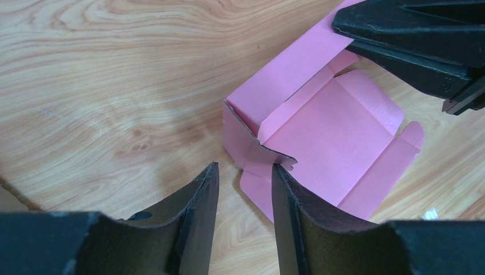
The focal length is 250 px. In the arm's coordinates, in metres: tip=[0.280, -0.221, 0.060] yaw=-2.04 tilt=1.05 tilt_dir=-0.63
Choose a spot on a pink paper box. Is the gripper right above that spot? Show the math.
Pink paper box: pixel (314, 121)
Going straight down, the gripper lands at: (227, 169)
Gap right in the picture ~ 0.076 m
Gap up in the picture ~ 0.043 m
Picture right, in the arm's axes = (cos(yaw), sin(yaw)) = (cos(-2.04), sin(-2.04)) = (-0.452, -0.892)
Picture up, in the arm's axes = (-sin(yaw), cos(yaw)) = (0.892, -0.452)
Move = gap right * picture right + gap up * picture up = 0.076 * (-0.452, -0.892) + 0.043 * (0.892, -0.452) = (0.004, -0.087) m
Target = tip + move = (0.280, -0.221) + (0.004, -0.087) = (0.284, -0.308) m
Distance to move = sqrt(0.004**2 + (-0.087)**2) = 0.087 m
Lined up (within 0.02 m)? 0.087 >= 0.02, so no
